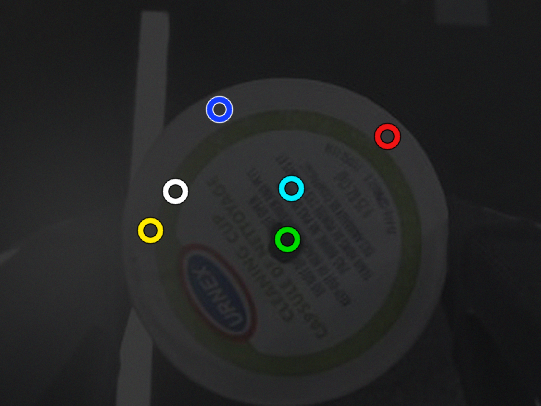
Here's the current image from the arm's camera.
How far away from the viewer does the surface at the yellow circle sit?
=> about 12 cm
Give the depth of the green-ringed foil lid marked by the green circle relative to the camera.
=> about 12 cm
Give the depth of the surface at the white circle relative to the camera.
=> about 12 cm
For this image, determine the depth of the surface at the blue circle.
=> about 12 cm
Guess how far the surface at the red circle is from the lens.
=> about 12 cm
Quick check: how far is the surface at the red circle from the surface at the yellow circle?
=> about 3 cm
